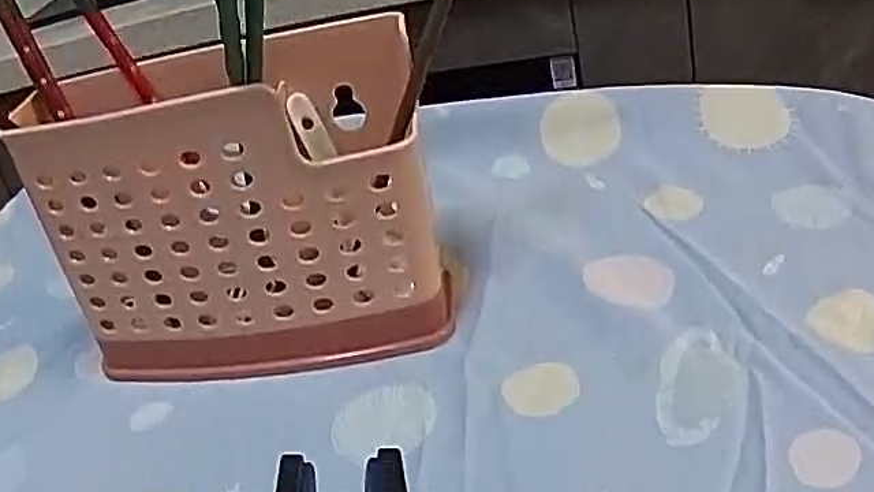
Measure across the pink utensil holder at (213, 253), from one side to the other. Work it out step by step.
True span ≈ 16.1 cm
Opposite edges: (197, 49), (258, 373)
Span in pixels = sqrt((258 - 197)^2 + (373 - 49)^2) = 330 px
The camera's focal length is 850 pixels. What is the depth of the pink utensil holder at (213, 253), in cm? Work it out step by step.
Distance = focal length * true span / span in pixels = 850 * 16.1 / 330 = 41.5 cm
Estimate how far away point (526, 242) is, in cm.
45.6
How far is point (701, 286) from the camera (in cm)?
39.1
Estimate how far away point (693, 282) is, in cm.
39.7
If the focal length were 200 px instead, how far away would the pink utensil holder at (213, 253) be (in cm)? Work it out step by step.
Distance = focal length * true span / span in pixels = 200 * 16.1 / 330 = 9.8 cm
